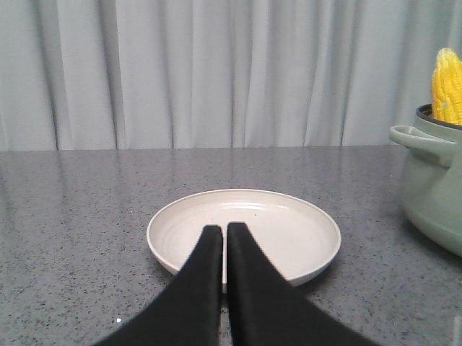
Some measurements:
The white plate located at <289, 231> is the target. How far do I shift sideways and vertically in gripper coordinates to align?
right by 7.8 cm, then down by 15.0 cm
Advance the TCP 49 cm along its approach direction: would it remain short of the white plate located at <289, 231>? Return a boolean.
false
